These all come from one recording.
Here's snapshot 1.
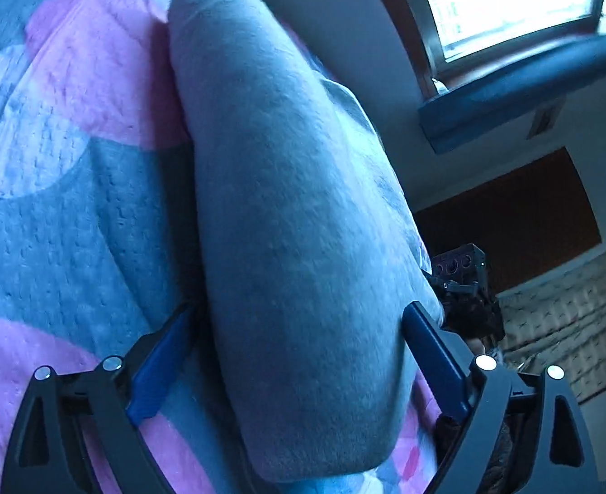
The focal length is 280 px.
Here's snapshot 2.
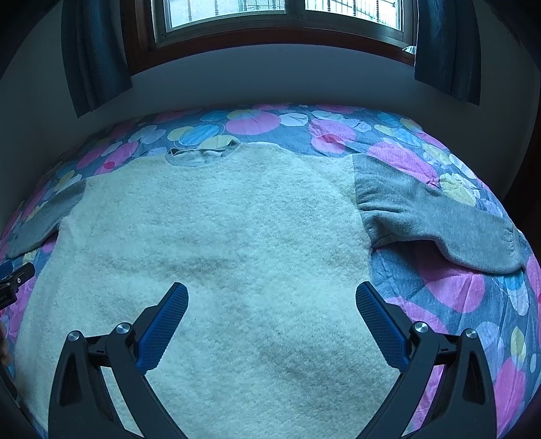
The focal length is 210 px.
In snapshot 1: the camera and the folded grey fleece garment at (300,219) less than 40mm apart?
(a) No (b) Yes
(a) No
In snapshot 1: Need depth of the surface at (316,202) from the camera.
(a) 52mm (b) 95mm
(b) 95mm
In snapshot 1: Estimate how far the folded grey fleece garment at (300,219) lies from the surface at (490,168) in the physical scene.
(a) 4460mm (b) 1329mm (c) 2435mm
(c) 2435mm
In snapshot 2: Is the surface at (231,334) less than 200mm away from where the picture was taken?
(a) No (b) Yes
(b) Yes
